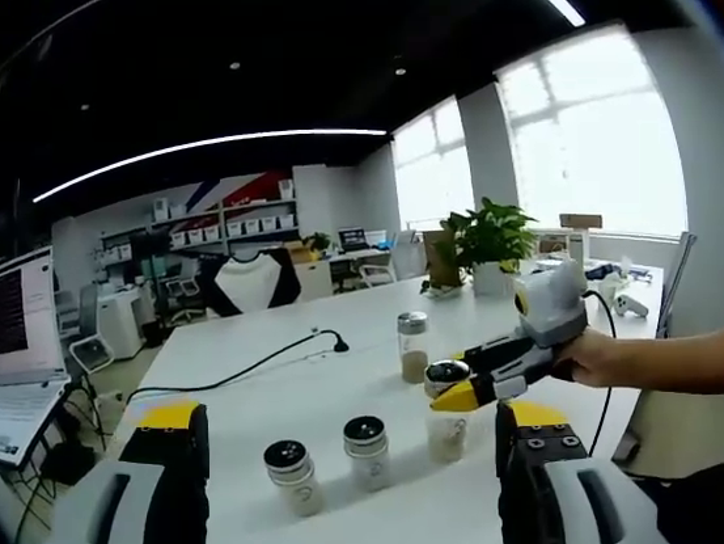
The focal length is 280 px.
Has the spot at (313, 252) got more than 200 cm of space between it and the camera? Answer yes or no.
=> Yes.
